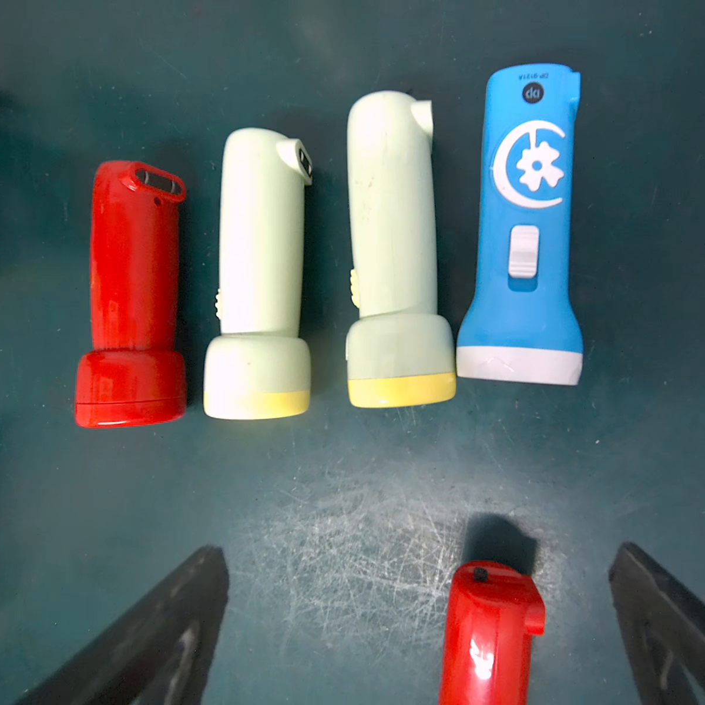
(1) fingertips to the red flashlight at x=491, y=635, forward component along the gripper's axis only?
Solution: 0.027 m
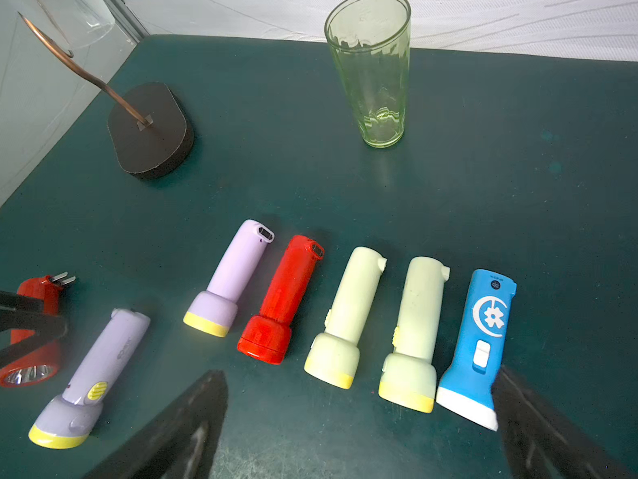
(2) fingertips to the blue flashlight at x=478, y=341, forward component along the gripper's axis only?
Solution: 0.102 m
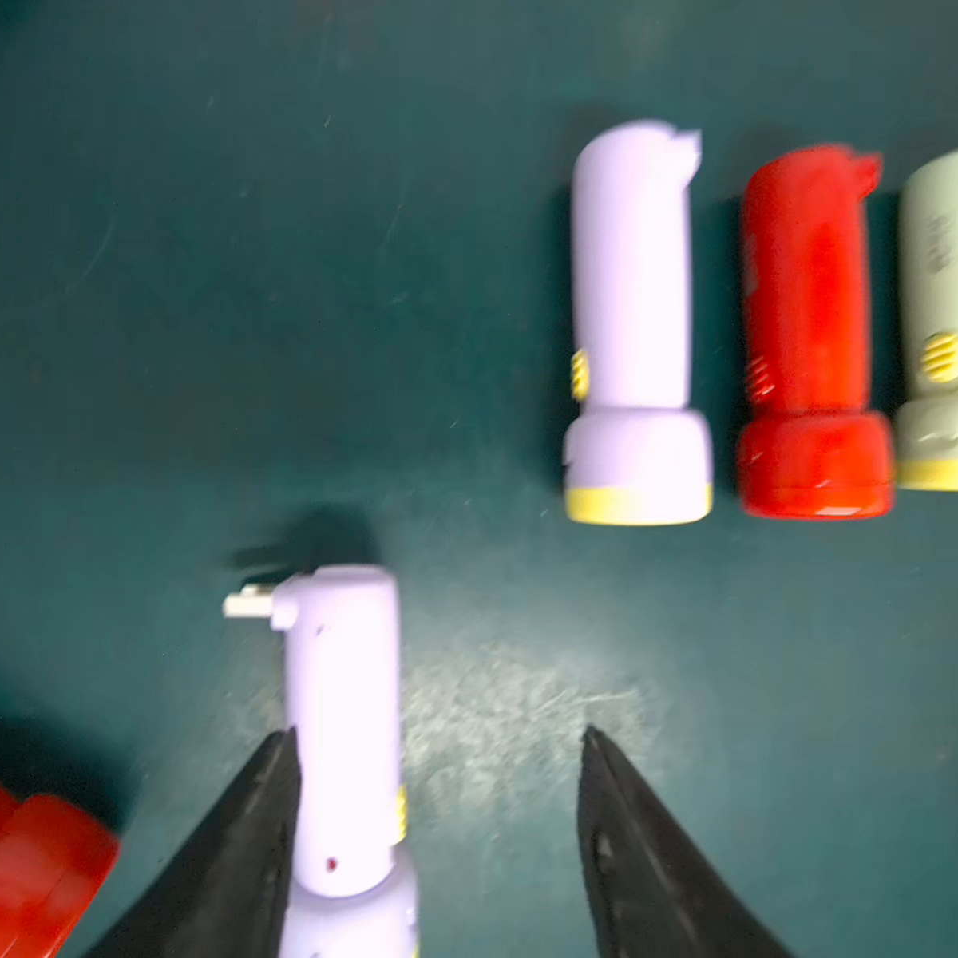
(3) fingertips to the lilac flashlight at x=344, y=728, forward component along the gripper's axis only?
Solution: 0.046 m
